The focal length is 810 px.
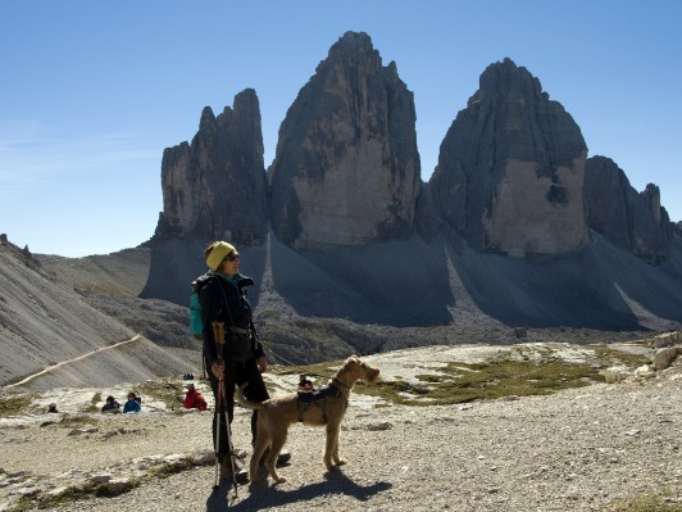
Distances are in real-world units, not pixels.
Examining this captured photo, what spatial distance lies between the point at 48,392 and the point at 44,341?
22.0 metres

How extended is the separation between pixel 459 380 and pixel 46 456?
49.0m

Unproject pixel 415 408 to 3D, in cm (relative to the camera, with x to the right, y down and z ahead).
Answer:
(235, 477, 2532)

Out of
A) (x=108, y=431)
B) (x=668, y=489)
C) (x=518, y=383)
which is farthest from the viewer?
(x=518, y=383)

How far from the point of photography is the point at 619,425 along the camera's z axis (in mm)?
14843

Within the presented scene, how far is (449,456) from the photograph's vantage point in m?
13.5

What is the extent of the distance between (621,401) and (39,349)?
62.1 metres

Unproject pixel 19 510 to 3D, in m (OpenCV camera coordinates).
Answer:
(-5.45, 4.31, 13.75)

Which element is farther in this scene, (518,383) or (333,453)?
(518,383)

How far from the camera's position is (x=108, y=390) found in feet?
181

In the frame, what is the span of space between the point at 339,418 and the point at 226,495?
2.19 m

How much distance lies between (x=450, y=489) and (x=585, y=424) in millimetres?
4814

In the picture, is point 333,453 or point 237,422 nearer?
point 333,453

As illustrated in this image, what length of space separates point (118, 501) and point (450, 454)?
18.5 feet

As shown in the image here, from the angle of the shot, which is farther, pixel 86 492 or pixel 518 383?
pixel 518 383

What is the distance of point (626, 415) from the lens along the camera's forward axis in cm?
1618

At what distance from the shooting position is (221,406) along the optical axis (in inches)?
534

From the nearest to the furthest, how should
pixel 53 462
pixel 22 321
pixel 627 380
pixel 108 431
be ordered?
pixel 53 462, pixel 108 431, pixel 627 380, pixel 22 321

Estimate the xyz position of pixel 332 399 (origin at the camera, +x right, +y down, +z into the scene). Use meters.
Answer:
(-0.14, 2.40, 13.54)

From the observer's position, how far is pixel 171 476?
47.3ft

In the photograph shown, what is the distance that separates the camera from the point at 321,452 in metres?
15.2

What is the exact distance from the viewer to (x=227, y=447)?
13.5 m

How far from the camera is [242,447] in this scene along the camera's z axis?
17.1 metres
